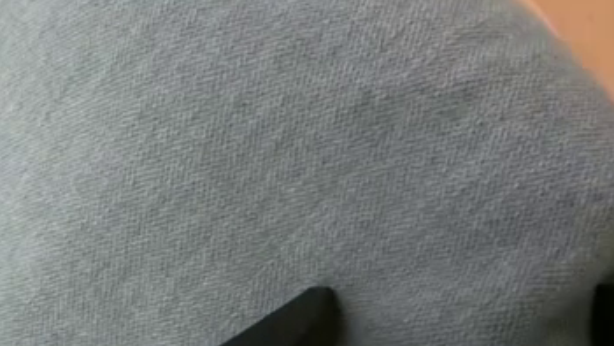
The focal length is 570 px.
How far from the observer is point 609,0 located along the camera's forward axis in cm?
11.5

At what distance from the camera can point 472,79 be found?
10.5cm

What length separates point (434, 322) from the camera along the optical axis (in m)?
0.101

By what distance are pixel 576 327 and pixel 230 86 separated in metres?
0.087

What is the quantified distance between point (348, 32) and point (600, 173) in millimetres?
57

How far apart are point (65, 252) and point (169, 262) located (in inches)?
1.23

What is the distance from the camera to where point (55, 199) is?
0.153 metres

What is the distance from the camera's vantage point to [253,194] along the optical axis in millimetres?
125

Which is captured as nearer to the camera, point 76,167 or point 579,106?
point 579,106

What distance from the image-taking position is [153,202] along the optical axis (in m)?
0.137

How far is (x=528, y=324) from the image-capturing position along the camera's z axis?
9.5 cm

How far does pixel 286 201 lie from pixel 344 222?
14 mm

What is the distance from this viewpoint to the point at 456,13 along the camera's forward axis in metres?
0.110

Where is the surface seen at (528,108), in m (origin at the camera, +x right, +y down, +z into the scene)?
(0.040, -0.012, 0.099)

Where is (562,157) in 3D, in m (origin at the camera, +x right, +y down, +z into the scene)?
(0.045, -0.003, 0.094)

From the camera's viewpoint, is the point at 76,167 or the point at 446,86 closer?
the point at 446,86

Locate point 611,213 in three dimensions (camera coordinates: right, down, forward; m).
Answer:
(0.052, 0.007, 0.090)

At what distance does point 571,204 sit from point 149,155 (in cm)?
9.4

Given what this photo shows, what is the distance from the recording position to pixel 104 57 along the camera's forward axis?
15.2cm

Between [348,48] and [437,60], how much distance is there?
0.019 metres
